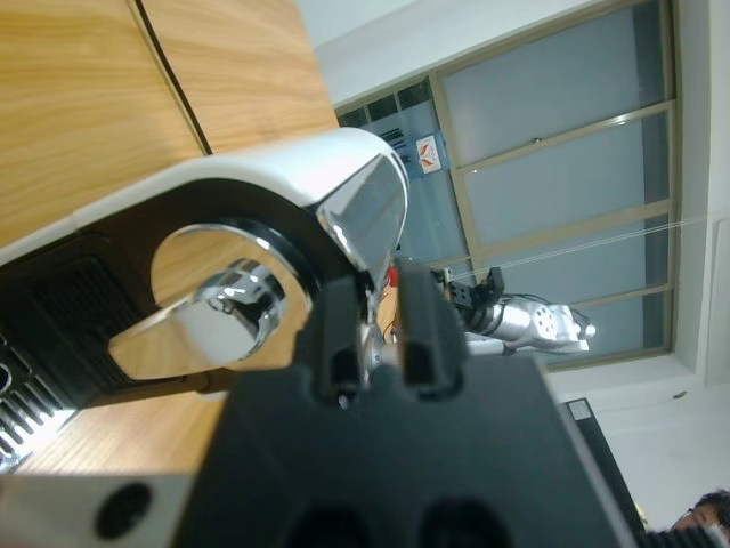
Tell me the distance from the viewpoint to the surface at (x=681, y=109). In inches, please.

Close to 72.1 inches.

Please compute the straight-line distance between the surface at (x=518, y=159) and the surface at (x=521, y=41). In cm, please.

Somewhere around 62.6 centimetres.

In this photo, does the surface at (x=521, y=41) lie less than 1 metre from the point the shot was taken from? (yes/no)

no

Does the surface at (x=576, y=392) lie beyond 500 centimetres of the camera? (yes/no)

no

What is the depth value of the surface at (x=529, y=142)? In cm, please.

Depth: 210.4 centimetres.

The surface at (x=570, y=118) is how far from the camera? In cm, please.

201.1 centimetres, roughly.

